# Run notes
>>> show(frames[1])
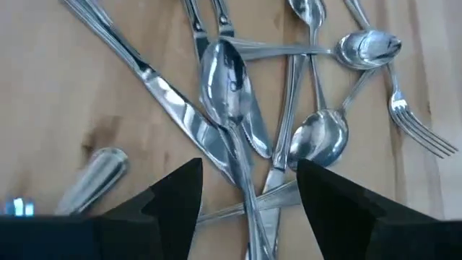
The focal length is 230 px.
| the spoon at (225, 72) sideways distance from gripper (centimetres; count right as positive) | -1.4 |
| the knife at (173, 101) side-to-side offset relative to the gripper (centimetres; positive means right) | -5.0 |
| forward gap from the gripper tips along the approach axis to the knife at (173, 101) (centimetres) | 6.4 |
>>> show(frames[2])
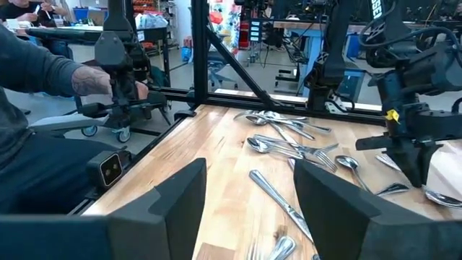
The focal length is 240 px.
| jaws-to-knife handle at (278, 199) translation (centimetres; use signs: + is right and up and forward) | 6.6, -17.9, 21.2 |
